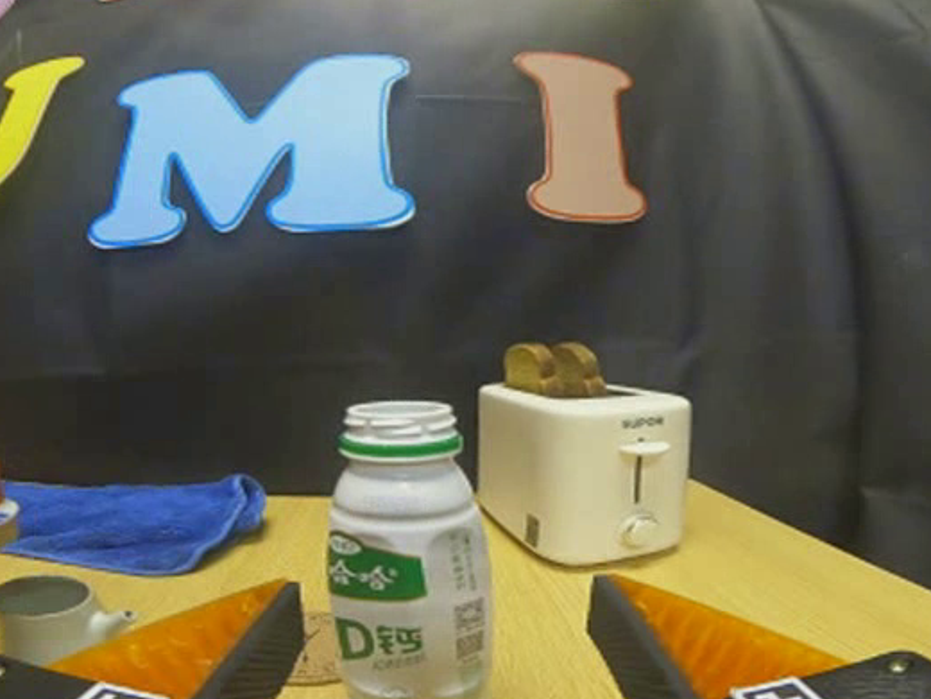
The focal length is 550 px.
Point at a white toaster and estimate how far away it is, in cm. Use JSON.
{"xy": [586, 459], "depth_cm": 37.8}
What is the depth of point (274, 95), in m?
0.486
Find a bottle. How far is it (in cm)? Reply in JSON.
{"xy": [410, 579], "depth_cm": 18.1}
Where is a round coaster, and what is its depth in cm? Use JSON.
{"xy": [314, 665], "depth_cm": 27.1}
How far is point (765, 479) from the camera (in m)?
0.590
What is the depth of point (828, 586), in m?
0.305
